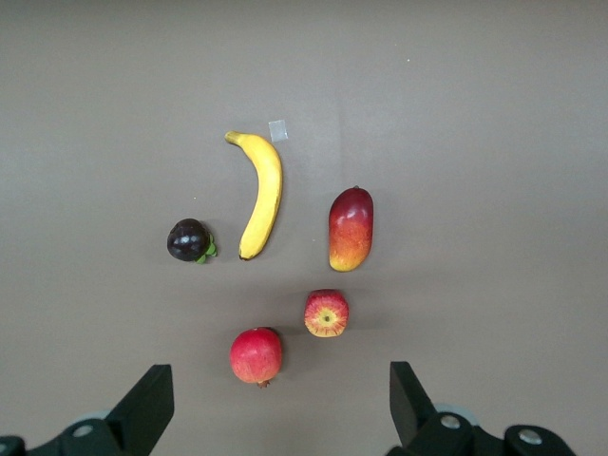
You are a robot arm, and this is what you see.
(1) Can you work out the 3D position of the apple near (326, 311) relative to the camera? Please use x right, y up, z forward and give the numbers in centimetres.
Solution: (2.7, -11.0, 51.2)
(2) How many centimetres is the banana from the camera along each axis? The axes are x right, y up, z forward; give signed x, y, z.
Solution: (-7.1, 12.0, 52.5)
